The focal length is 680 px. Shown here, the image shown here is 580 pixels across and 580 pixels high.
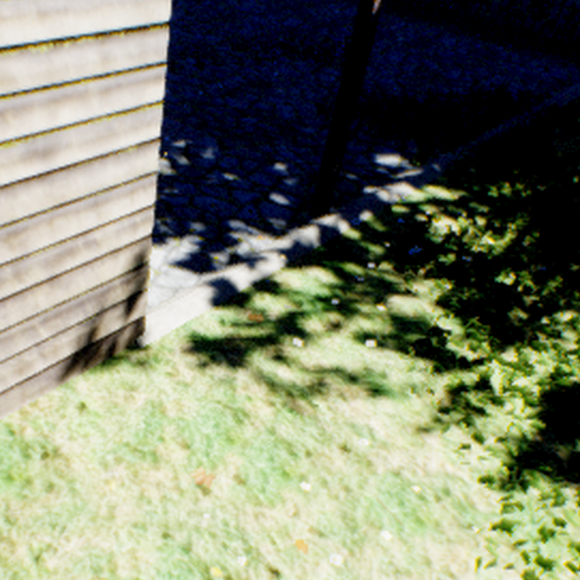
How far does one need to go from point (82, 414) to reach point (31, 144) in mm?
1861

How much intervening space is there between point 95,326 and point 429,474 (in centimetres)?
258

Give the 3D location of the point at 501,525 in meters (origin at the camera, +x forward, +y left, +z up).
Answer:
(4.45, -1.35, -1.53)

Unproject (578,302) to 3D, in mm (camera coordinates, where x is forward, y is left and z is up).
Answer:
(7343, -2842, -184)

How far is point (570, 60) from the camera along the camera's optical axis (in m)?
16.8

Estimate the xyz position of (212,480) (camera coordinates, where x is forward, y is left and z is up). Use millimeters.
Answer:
(4315, 509, -1248)

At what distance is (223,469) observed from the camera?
174 inches

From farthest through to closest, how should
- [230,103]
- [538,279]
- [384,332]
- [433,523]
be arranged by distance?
1. [230,103]
2. [538,279]
3. [384,332]
4. [433,523]

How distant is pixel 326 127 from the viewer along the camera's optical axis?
10.5 m

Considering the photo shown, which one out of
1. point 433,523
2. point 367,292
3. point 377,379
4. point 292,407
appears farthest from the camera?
point 367,292

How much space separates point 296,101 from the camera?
1123 centimetres

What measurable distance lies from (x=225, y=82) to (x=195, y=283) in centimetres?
609

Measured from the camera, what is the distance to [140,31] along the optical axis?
4.07 metres

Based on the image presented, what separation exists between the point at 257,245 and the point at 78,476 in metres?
3.56

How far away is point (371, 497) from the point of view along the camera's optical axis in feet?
14.7

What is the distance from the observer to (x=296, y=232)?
24.5 ft

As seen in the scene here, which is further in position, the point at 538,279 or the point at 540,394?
the point at 538,279

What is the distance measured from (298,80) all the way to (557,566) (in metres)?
9.58

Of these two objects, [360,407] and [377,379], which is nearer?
[360,407]

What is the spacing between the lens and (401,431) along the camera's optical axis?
512cm

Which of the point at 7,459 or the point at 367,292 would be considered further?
the point at 367,292

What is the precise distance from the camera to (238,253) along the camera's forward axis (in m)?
6.89

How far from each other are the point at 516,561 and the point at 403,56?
39.9 feet
